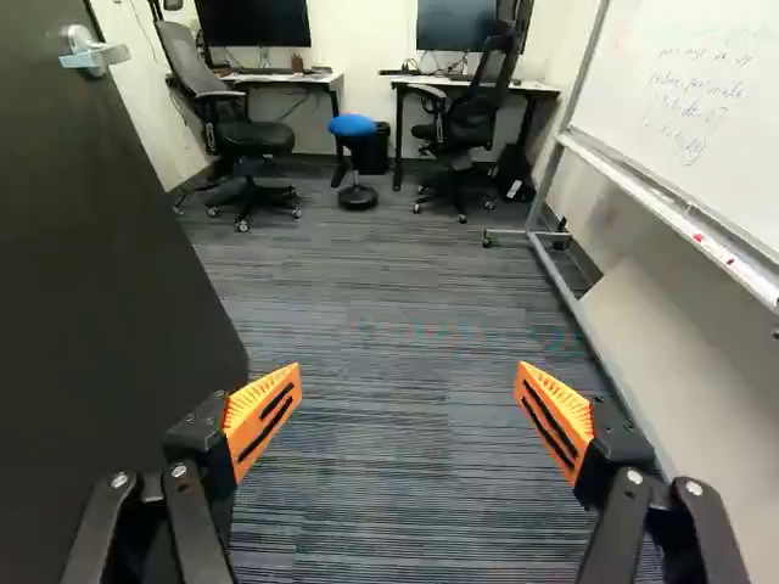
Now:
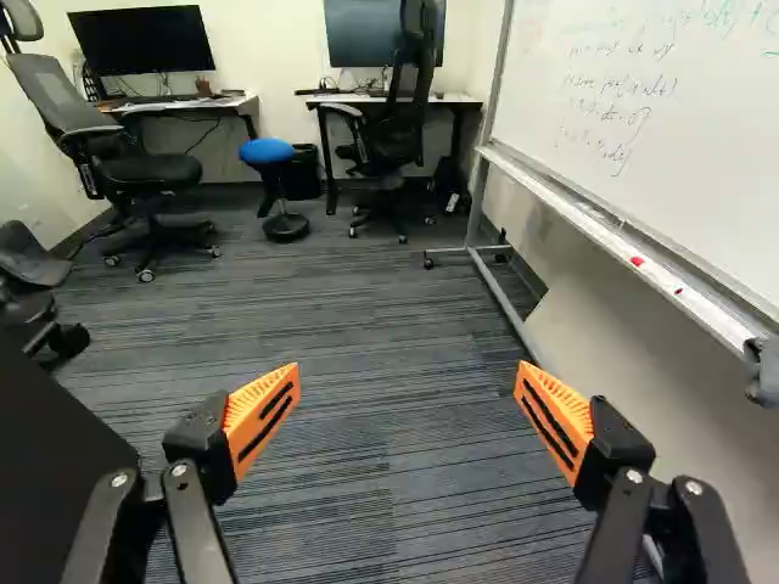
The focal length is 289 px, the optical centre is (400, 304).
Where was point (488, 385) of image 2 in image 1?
[537, 351]
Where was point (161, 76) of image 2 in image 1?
[262, 49]
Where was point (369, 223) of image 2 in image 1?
[432, 201]
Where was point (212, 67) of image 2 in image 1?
[308, 44]
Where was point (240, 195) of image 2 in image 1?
[315, 166]
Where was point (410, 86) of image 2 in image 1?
[494, 72]
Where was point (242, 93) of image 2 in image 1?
[330, 70]
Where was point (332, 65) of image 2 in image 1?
[418, 47]
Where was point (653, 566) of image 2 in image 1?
hidden
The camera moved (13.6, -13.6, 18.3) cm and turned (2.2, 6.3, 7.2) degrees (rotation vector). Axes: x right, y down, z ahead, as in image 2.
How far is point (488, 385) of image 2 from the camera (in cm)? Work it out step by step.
Match in image 1: (537, 351)
Lens distortion: small
Corrected for the turn = (537, 351) rotated by (-2.2, -6.3, -7.2) degrees = (506, 345)
Shift in y = 345 - 385 = -40 px
Pixels from centre = 345 - 304 = 41 px
Depth = (focal length * move down - pixels from centre * move ahead) / shift = (289 * (-13.6) - 41 * 18.3) / (-40) = (-3930.4 - 750.3) / (-40) = -4680.7 / (-40) = 117.0 cm
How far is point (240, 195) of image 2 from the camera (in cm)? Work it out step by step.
Match in image 1: (315, 166)
Lens distortion: small
Corrected for the turn = (315, 166) rotated by (-2.2, -6.3, -7.2) degrees = (264, 188)
Shift in x = 264 - 240 = 24 px
Pixels from centre = 264 - 400 = -136 px
Depth = (focal length * move right - pixels from centre * move ahead) / shift = (289 * 13.6 - (-136) * 18.3) / 24 = (3930.4 - (-2488.8)) / 24 = 6419.2 / 24 = 267.5 cm
